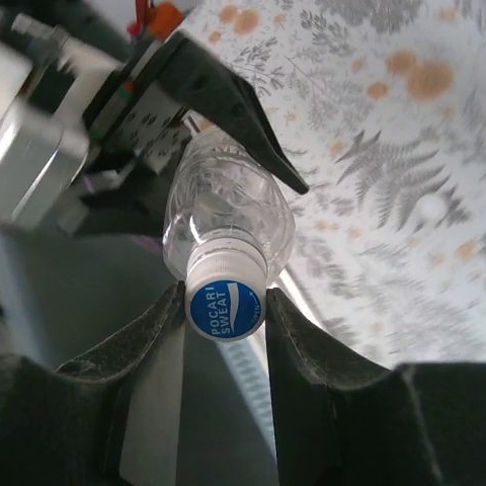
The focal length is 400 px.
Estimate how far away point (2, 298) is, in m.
0.775
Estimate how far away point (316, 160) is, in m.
0.496
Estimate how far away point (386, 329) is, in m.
0.426
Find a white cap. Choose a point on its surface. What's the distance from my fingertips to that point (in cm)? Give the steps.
Where the fingertips would meet: pixel (227, 292), depth ≈ 14.9 cm
White cap: pixel (226, 267), depth ≈ 13.5 cm
Forward = object depth - fingertip depth = 13.5 - 14.9 = -1.4 cm
Right of the fingertips ≈ 0.0 cm
Down from the fingertips ≈ -1.0 cm
Distance = √(forward² + right² + down²) = √((-1.4)² + 0.0² + (-1.0)²) = 1.7 cm
